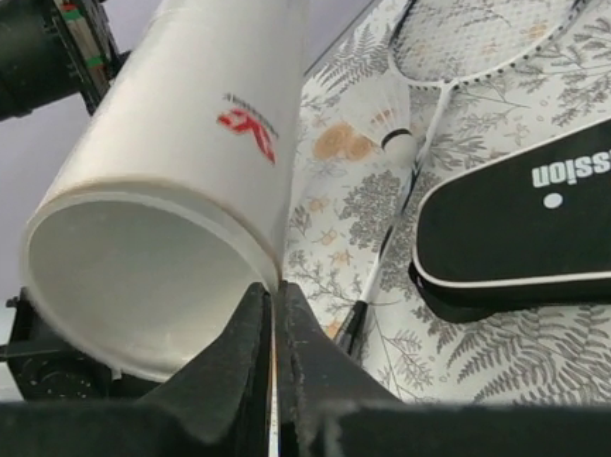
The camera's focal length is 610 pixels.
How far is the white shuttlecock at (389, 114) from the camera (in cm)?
55.7
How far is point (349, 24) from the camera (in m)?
0.775
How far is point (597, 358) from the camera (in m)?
0.327
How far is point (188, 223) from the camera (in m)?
0.157
